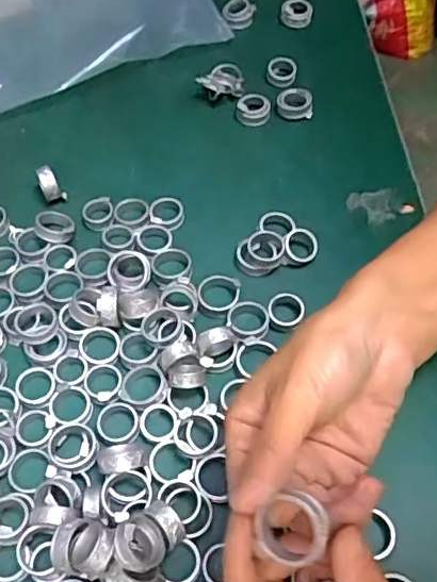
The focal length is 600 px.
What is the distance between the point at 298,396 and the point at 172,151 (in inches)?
10.99

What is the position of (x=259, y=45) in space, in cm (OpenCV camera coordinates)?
(3.4, -21.2, 54.3)

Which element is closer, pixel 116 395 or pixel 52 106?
pixel 116 395

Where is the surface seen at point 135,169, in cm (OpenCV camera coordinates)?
(-6.4, -9.1, 46.1)

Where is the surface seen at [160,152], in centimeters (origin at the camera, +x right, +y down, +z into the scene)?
(-4.6, -10.6, 47.3)

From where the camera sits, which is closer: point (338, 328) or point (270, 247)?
point (338, 328)

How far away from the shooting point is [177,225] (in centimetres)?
43.3

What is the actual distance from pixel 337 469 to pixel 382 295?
84 mm

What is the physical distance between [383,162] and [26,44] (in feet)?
1.11

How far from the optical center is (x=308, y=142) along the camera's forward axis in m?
0.49

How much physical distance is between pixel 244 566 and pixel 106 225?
10.84 inches

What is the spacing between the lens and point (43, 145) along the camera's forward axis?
480 millimetres

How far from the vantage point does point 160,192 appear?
1.470 ft

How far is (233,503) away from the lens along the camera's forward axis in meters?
0.23

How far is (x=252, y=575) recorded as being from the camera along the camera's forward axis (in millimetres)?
227

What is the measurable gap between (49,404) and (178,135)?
0.793ft

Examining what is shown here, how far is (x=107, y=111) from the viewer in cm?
49.8

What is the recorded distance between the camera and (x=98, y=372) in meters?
0.37

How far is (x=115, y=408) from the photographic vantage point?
14.14 inches

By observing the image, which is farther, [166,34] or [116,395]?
[166,34]

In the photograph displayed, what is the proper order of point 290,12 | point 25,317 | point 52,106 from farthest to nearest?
point 290,12 → point 52,106 → point 25,317

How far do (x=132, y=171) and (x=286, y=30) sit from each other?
213 mm

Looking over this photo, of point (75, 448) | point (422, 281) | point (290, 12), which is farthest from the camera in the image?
point (290, 12)
